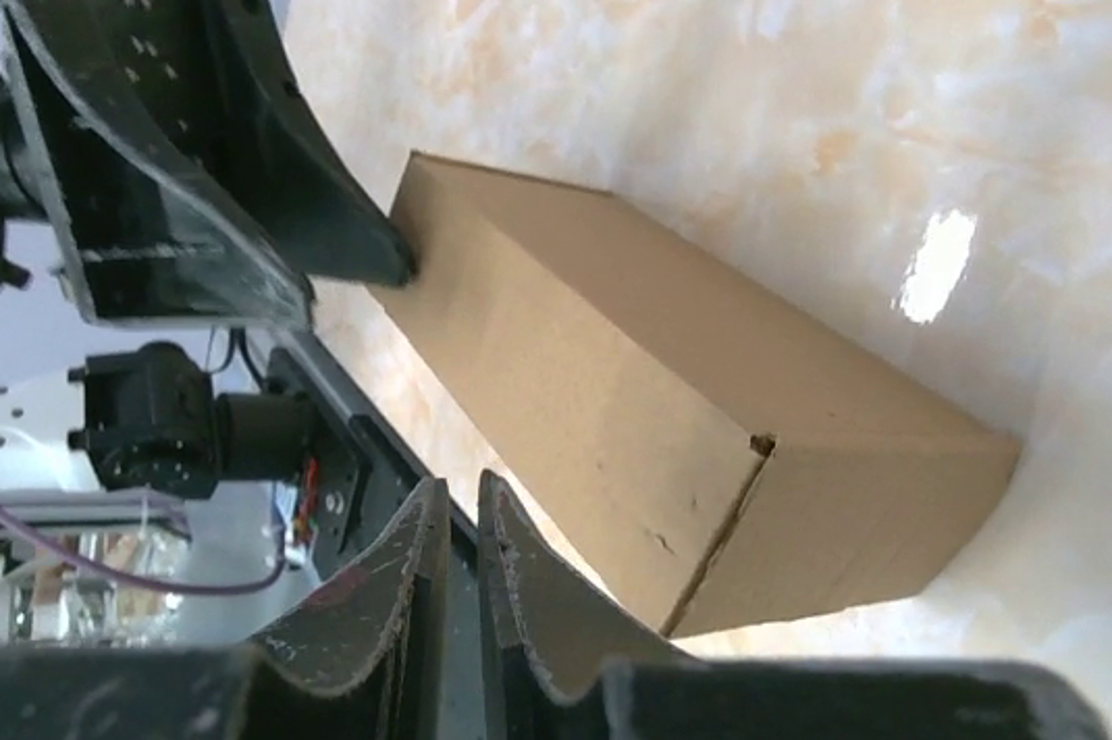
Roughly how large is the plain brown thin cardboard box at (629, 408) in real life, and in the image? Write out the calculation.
True size ≈ 16.9 cm
Edges: (418, 278), (922, 589)
Apparent size = √((922 − 418)² + (589 − 278)²) = 592 px
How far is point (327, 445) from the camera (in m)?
0.547
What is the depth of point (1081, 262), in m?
0.188
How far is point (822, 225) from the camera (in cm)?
24.7
